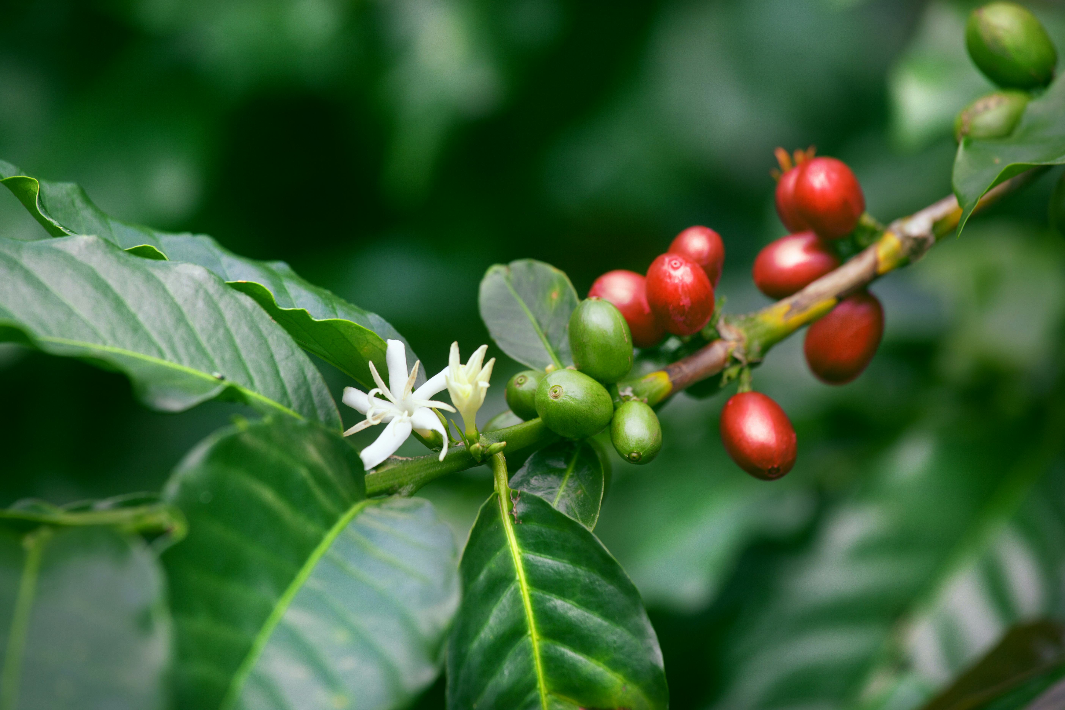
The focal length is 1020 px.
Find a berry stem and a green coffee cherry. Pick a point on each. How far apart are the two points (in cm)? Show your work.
Berry stem: at (734, 332), depth ≈ 17.4 cm
Green coffee cherry: at (601, 341), depth ≈ 15.4 cm
Gap across the image ≈ 2.4 cm
Depth gap = 17.4 - 15.4 = 2.0 cm
Total distance = √(gap across the image² + depth gap²) = √(2.4² + 2.0²) = 3.1 cm
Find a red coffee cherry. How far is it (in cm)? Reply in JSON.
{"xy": [845, 338], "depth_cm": 18.2}
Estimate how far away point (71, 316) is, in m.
0.138
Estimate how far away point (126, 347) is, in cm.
14.0
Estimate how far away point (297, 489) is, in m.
0.131
